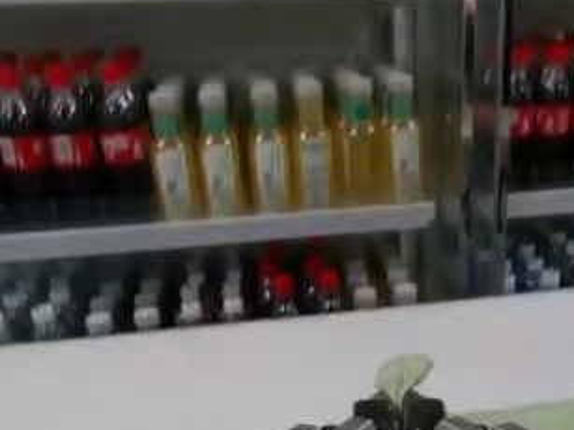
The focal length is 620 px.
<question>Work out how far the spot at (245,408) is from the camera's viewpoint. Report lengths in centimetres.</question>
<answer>Relative to the camera, the spot at (245,408) sits at a depth of 35.3 cm.</answer>
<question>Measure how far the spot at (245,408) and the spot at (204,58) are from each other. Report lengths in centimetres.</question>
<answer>The spot at (204,58) lies at a distance from the spot at (245,408) of about 98.7 cm.</answer>
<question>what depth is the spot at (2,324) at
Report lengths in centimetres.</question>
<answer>In this image, the depth of the spot at (2,324) is roughly 101.1 cm.</answer>
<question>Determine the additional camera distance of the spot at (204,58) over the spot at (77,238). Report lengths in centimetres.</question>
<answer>The additional distance from the camera to the spot at (204,58), beyond the spot at (77,238), is 28.4 cm.</answer>
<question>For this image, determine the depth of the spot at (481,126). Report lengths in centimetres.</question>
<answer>Looking through the camera, the spot at (481,126) is about 86.3 cm away.</answer>
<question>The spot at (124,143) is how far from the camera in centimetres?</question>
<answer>The spot at (124,143) is at a depth of 95.0 cm.</answer>
